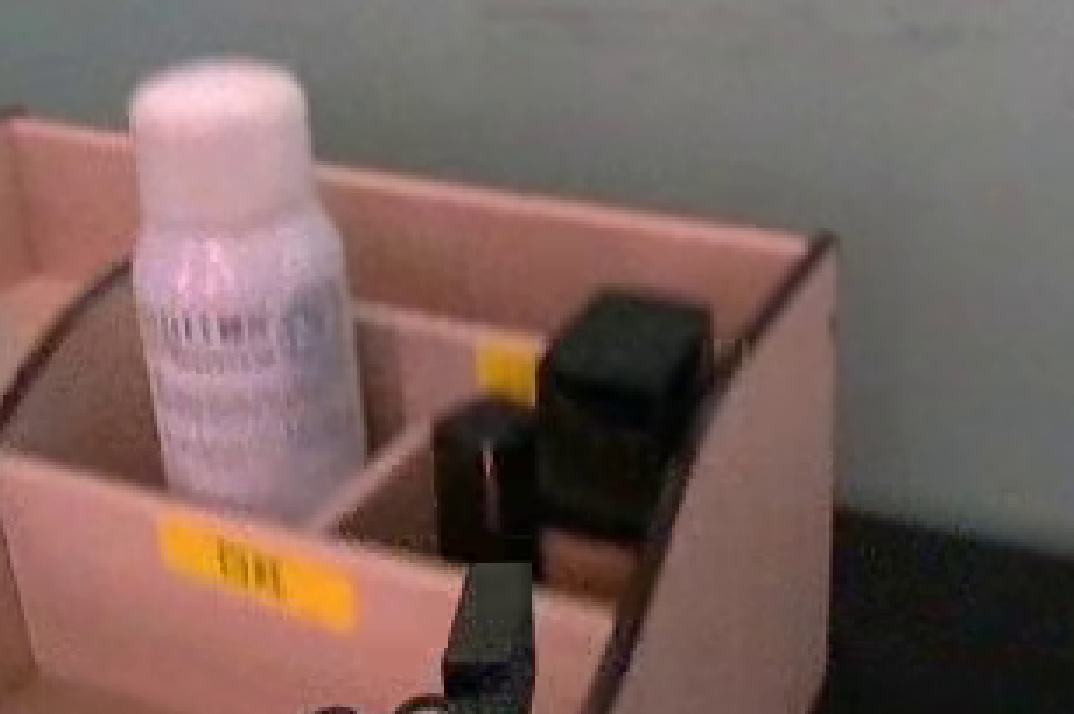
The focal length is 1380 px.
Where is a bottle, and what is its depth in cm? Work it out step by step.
Pixel: (239, 250)
Endpoints: (139, 303), (344, 280)
Size in the image = sqrt((344 - 139)^2 + (303 - 280)^2) = 206 px
Actual size ≈ 4.2 cm
Depth = focal length * actual size / size in the image = 1380 * 4.2 / 206 = 28.1 cm
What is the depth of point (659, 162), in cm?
46.8
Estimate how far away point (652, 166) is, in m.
0.470
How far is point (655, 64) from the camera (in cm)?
45.5
